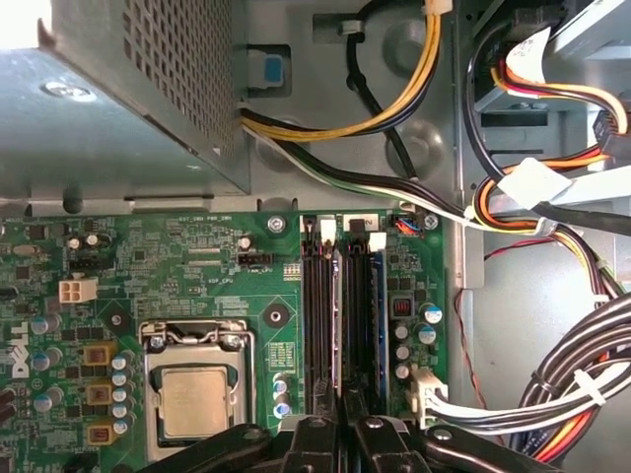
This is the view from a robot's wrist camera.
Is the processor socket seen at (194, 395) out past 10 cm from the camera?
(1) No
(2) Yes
2
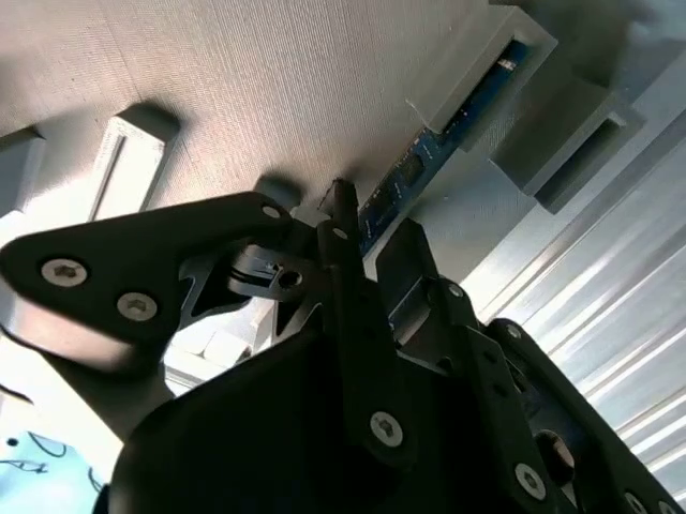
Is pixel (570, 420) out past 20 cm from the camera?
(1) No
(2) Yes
1
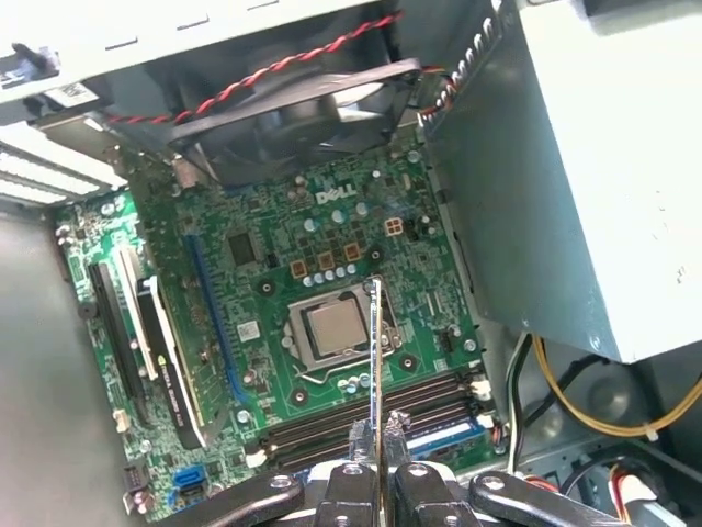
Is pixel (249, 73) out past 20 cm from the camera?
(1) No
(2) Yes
1
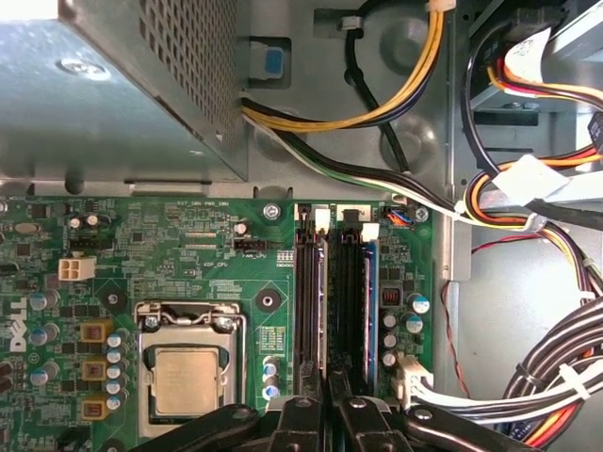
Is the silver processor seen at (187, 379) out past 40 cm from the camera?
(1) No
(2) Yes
1
